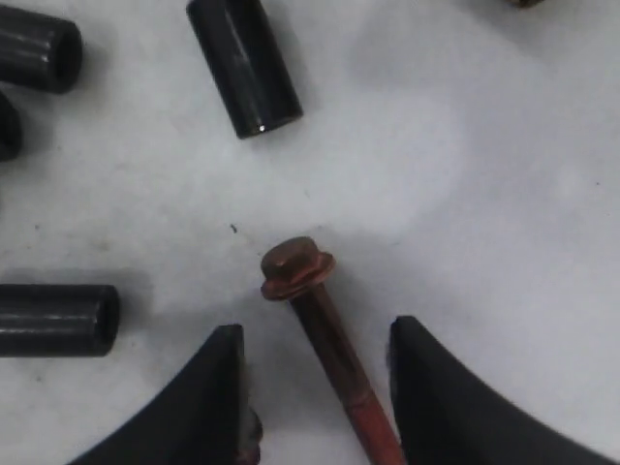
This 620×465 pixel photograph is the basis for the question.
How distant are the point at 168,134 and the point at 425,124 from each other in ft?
0.223

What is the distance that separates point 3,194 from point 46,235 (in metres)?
0.014

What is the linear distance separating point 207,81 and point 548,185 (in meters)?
0.098

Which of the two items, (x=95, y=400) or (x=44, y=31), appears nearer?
(x=44, y=31)

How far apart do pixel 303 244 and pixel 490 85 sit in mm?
66

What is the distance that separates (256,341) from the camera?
0.133 m

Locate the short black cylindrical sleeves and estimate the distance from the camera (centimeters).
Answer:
(242,64), 10.9 centimeters

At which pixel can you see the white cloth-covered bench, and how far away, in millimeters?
(484,194), 134 millimeters

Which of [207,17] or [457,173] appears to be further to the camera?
[457,173]

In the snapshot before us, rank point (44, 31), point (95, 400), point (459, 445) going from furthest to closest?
point (95, 400)
point (44, 31)
point (459, 445)

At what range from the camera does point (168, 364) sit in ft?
0.430

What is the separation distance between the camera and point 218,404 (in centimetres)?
9.1

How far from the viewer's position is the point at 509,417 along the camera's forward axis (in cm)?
7.5

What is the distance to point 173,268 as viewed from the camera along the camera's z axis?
0.416 feet

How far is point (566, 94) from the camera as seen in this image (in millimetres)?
132

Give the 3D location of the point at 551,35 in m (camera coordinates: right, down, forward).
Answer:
(0.064, -0.048, 0.129)

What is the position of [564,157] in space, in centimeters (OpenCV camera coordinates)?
(7.0, -1.5, 13.5)

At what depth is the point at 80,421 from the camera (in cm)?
13.1

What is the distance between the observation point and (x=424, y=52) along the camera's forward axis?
0.126 m
